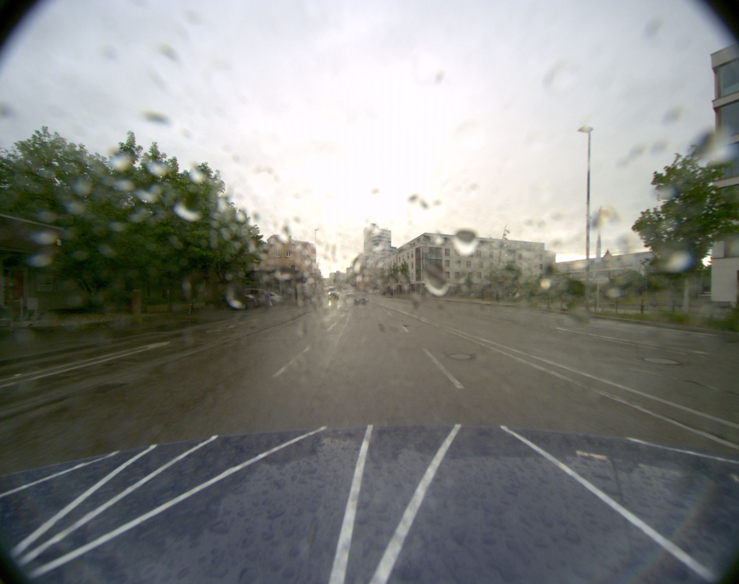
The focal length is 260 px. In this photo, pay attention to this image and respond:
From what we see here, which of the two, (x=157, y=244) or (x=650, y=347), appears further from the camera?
(x=157, y=244)

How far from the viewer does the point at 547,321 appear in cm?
1229

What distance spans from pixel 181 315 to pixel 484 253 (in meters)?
73.2

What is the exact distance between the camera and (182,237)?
65.4 feet

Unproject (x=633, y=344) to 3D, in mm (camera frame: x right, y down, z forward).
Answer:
(7501, 1426, 7401)

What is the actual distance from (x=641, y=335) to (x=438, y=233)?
6361cm

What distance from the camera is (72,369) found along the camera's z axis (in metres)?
6.09

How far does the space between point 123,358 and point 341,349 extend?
19.6 ft

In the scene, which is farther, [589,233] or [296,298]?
[296,298]

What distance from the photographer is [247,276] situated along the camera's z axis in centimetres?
3386

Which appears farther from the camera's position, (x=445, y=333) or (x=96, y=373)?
(x=445, y=333)

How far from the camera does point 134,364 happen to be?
660cm

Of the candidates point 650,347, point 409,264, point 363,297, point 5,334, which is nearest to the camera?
point 650,347

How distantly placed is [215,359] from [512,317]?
1403cm

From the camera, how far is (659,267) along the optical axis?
36.7 metres

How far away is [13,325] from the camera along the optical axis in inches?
418

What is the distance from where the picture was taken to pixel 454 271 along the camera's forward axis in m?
69.8

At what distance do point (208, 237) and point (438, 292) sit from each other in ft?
191

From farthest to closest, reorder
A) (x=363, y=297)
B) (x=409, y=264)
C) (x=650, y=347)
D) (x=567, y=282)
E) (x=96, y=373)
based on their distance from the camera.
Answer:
(x=409, y=264), (x=567, y=282), (x=363, y=297), (x=650, y=347), (x=96, y=373)

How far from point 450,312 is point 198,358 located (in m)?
15.0

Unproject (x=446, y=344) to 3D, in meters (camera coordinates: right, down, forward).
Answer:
(2.36, 1.55, 8.11)

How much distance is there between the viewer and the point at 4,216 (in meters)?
10.4

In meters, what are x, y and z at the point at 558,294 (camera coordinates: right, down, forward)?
(27.47, -0.08, 38.10)
